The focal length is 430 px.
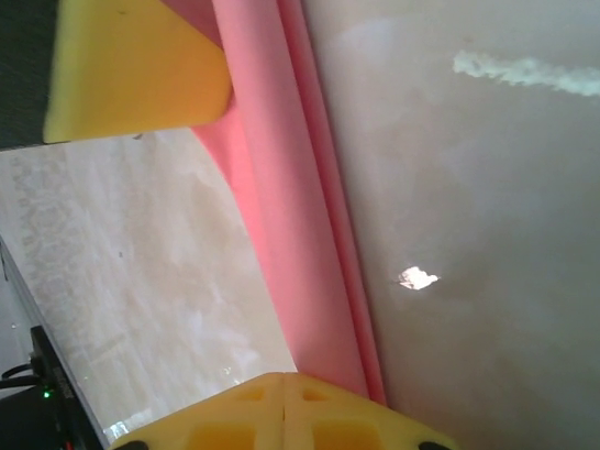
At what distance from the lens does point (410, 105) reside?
0.071m

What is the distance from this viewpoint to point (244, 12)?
78 mm

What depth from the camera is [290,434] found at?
6.5cm

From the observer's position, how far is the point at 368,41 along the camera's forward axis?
0.075m

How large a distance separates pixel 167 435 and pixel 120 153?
0.134m

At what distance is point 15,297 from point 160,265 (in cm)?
48.9

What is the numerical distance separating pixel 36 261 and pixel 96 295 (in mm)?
170

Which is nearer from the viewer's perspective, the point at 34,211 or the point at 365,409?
the point at 365,409

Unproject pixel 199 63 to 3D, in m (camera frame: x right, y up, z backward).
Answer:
(-0.020, 0.032, -0.085)

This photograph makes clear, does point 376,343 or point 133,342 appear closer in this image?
point 376,343

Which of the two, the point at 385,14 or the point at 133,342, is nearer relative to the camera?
the point at 385,14

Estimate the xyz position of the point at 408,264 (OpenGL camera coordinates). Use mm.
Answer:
(19, -7, -78)

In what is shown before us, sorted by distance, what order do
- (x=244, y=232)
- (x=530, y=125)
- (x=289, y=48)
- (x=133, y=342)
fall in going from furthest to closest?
(x=133, y=342) → (x=244, y=232) → (x=289, y=48) → (x=530, y=125)

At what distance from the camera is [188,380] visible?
16.5cm

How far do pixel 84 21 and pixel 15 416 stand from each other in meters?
0.387

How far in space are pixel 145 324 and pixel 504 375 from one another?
15.9 centimetres

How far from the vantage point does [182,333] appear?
0.160 metres

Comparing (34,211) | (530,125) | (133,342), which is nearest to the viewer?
(530,125)

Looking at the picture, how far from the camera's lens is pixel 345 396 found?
7.7 centimetres

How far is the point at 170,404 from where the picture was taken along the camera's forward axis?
185mm

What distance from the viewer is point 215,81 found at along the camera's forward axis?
0.295 feet

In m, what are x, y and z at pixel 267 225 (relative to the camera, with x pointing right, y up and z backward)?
(-0.006, 0.000, -0.083)
